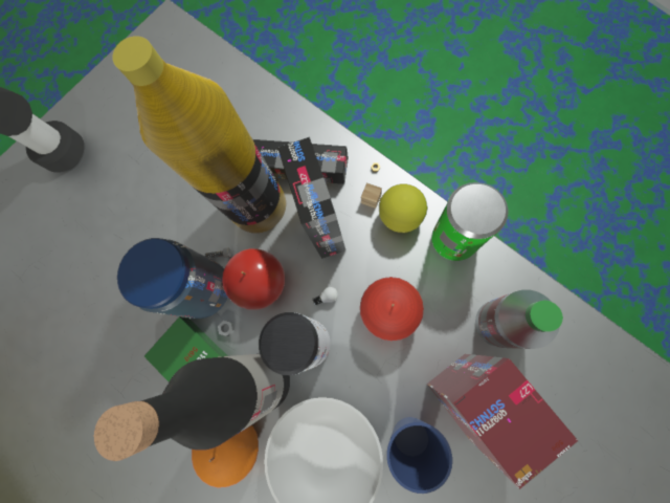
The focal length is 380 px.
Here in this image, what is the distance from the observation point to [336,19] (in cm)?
155.3

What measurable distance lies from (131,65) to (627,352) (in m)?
0.615

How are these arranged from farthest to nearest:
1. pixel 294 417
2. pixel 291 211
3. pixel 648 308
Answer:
pixel 648 308 → pixel 291 211 → pixel 294 417

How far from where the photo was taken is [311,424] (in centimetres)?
48.9

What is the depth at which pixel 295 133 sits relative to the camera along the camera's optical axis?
59.8cm

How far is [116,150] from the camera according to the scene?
62.3cm

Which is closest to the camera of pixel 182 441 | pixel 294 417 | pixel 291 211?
pixel 182 441

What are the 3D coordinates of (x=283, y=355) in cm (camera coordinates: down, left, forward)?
(11.0, 5.5, 39.8)

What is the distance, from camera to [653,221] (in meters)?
1.240

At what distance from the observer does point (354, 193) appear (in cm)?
56.4

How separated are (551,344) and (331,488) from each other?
334 mm

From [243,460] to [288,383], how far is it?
10.2 cm

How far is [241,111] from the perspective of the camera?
617 millimetres

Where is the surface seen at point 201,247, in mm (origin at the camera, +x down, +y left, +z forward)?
(-6, 201, 567)

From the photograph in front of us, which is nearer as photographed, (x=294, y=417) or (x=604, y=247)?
(x=294, y=417)

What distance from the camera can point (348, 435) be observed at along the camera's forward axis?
0.482 meters

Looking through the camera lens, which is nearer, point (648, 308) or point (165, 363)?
point (165, 363)

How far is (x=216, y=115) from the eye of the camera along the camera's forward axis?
33.3cm

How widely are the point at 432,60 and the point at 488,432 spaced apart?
1473 millimetres

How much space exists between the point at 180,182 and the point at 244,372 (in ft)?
1.197

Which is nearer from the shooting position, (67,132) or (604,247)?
(67,132)

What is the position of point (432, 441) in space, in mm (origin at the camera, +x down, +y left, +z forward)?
(228, -117, 452)

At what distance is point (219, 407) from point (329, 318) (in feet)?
0.784
